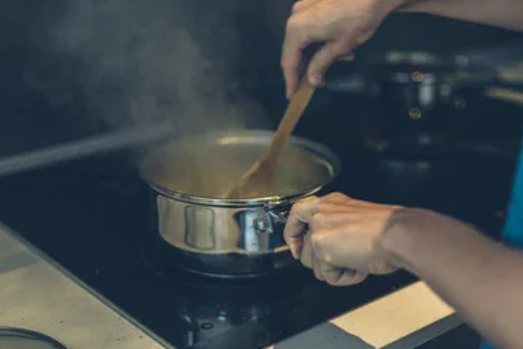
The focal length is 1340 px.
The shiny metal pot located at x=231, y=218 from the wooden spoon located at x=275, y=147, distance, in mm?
127 millimeters
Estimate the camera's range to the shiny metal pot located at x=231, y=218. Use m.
1.273 meters
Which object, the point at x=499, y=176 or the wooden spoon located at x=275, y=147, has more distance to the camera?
the point at x=499, y=176
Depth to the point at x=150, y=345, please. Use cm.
121.4 centimeters
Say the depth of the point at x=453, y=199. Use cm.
152.2 centimeters
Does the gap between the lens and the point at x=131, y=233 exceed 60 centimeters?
yep
